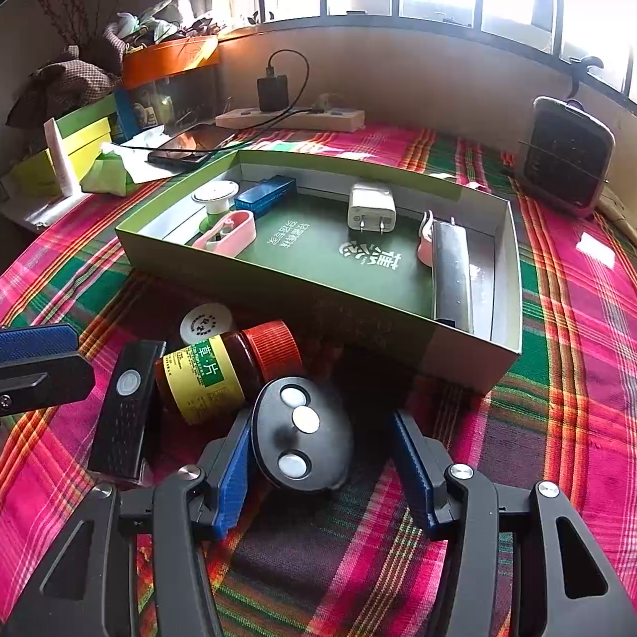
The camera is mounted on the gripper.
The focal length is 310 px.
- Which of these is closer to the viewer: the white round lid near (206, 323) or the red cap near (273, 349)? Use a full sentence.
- Between the white round lid near (206, 323) and the red cap near (273, 349), the one closer to the camera is the red cap.
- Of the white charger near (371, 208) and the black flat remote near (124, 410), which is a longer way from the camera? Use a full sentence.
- Ranking the white charger near (371, 208) and the black flat remote near (124, 410) by depth, the farther comes out as the white charger.
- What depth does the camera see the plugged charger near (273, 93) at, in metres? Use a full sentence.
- From the viewpoint of this photo, the plugged charger near (273, 93) is 0.392m away.
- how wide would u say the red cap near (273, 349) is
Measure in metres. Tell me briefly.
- The red cap near (273, 349) is approximately 0.016m in width.
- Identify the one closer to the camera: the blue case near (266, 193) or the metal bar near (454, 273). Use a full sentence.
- Of the two, the blue case near (266, 193) and the metal bar near (454, 273), the one nearest the camera is the metal bar.
